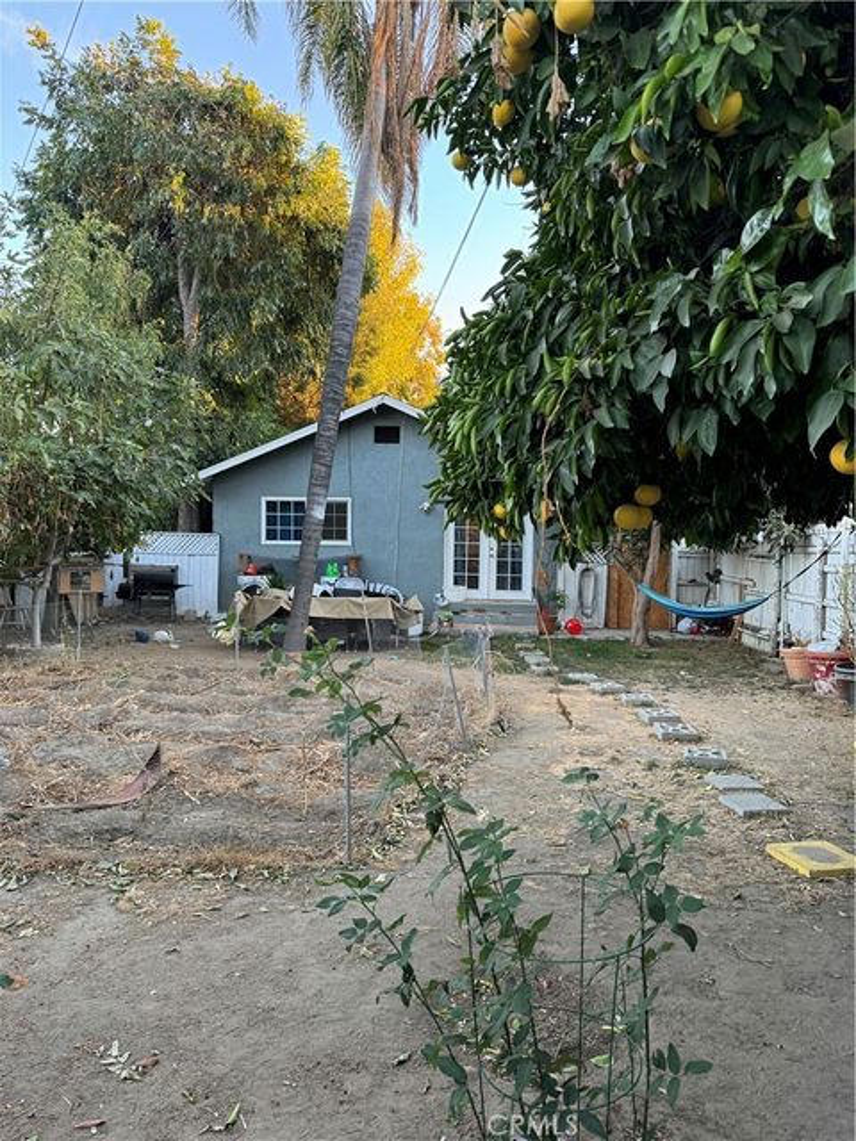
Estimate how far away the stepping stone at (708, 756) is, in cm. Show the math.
Edge pixels: (682, 756), (728, 760)
Physical size ≈ 32.7 cm
Size in pixels = sqrt((728 - 682)^2 + (760 - 756)^2) = 46 px
Focal length ≈ 860 px
Depth = focal length * physical size / size in pixels = 860 * 32.7 / 46 = 611.3 cm
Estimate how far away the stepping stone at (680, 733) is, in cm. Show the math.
Edge pixels: (653, 733), (699, 733)
Physical size ≈ 37.3 cm
Size in pixels = 699 - 653 = 46 px
Depth = focal length * physical size / size in pixels = 860 * 37.3 / 46 = 697.3 cm
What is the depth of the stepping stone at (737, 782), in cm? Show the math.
Edge pixels: (705, 782), (759, 782)
Physical size ≈ 35.6 cm
Size in pixels = 759 - 705 = 54 px
Depth = focal length * physical size / size in pixels = 860 * 35.6 / 54 = 567.0 cm
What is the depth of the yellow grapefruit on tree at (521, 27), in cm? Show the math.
Edge pixels: (523, 9), (522, 51)
Physical size ≈ 7.5 cm
Size in pixels = sqrt((523 - 522)^2 + (51 - 9)^2) = 42 px
Depth = focal length * physical size / size in pixels = 860 * 7.5 / 42 = 153.6 cm
